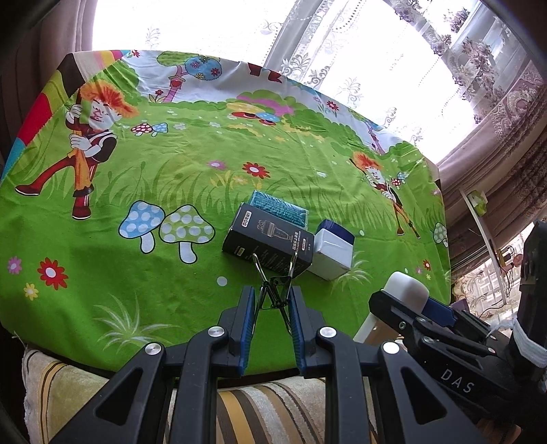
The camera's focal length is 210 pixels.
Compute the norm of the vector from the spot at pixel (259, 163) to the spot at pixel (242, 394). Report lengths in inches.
11.7 in

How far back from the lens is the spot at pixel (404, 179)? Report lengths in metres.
0.493 m

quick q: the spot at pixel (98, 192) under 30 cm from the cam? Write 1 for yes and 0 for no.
1

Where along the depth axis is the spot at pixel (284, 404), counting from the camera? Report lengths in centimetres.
11.6 cm

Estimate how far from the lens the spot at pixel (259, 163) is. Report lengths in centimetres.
31.0 cm

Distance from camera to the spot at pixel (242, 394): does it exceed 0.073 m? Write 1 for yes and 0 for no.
1

